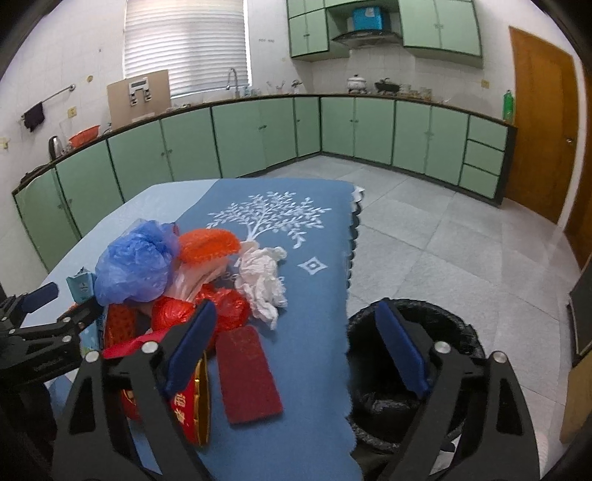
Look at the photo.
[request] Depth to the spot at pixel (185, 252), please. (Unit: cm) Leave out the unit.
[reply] 19.3
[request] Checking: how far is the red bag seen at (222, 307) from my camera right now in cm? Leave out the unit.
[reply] 18.0
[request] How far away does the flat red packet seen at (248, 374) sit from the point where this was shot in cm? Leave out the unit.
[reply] 14.7
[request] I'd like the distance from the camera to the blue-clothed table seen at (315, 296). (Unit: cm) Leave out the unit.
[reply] 22.6
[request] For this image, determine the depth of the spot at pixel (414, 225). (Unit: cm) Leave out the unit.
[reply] 124.7
